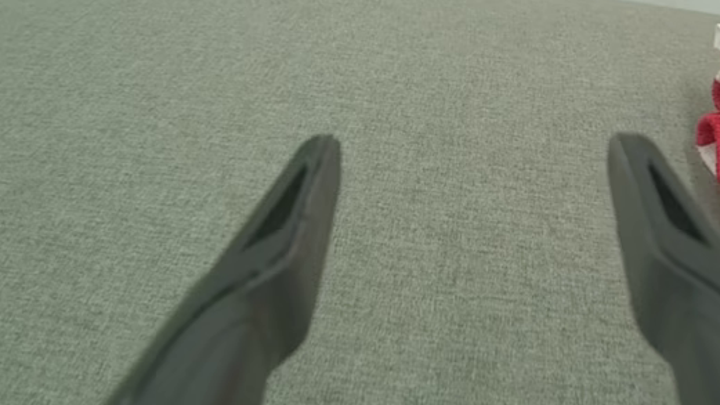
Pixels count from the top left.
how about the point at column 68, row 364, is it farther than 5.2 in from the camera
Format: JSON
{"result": true}
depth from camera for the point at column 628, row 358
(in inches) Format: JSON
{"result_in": 8.4}
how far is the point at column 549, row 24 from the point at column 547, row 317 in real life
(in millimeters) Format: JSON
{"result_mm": 220}
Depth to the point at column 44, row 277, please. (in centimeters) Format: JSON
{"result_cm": 24.0}
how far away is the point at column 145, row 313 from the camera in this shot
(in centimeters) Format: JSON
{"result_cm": 22.9}
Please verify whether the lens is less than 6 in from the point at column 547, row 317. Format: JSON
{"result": false}
